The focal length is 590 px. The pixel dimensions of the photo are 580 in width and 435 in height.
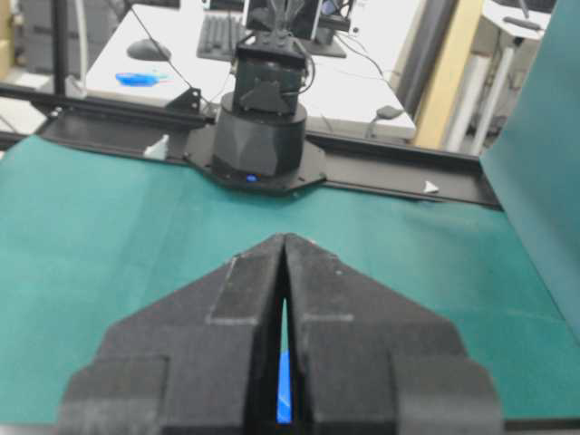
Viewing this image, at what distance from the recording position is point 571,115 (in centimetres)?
61.0

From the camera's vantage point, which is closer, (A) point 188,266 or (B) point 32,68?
(A) point 188,266

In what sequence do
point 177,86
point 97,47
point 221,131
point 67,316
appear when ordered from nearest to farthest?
point 67,316 → point 221,131 → point 177,86 → point 97,47

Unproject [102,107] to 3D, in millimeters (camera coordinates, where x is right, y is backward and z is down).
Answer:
(-290, -932, -188)

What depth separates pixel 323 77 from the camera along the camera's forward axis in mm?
1323

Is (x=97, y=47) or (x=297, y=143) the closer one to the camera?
(x=297, y=143)

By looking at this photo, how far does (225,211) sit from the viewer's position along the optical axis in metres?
0.73

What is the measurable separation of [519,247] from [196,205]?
0.42 m

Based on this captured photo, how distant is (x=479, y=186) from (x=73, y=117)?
639 mm

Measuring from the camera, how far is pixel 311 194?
80.1 centimetres

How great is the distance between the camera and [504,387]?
0.53 m

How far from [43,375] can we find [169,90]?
730mm

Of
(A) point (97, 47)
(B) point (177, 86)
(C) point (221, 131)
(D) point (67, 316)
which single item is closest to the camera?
(D) point (67, 316)

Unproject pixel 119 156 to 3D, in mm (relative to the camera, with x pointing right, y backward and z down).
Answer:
(-230, -812, -96)

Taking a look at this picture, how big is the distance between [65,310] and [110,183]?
249 millimetres

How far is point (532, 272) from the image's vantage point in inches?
28.04

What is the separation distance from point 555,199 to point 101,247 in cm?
49.3

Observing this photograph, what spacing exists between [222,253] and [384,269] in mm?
185

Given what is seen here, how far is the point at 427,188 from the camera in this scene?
0.88m

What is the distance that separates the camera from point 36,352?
19.08 inches

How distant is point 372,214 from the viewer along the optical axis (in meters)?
0.78

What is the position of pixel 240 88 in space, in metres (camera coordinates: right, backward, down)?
(-0.054, -0.700, -0.163)

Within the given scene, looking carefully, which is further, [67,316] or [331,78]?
[331,78]
